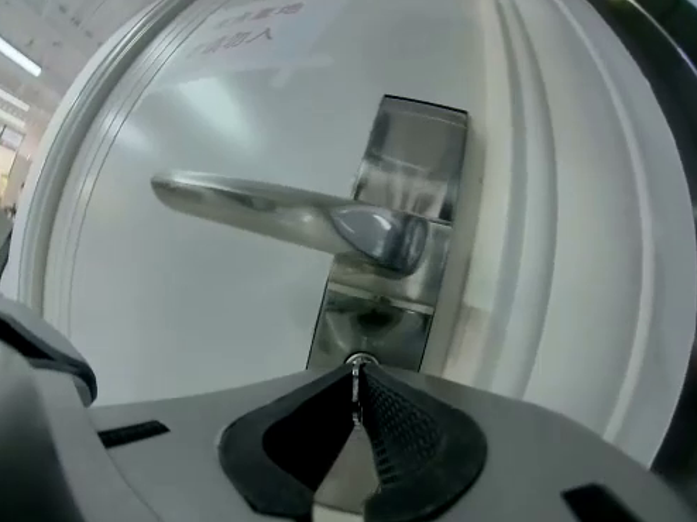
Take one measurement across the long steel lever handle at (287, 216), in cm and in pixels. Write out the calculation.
Actual size: about 1.9 cm
Edges: (282, 240), (294, 189)
Size in pixels = sqrt((294 - 282)^2 + (240 - 189)^2) = 52 px
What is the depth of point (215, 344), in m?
0.136
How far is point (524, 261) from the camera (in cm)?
9.3
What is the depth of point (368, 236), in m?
0.069
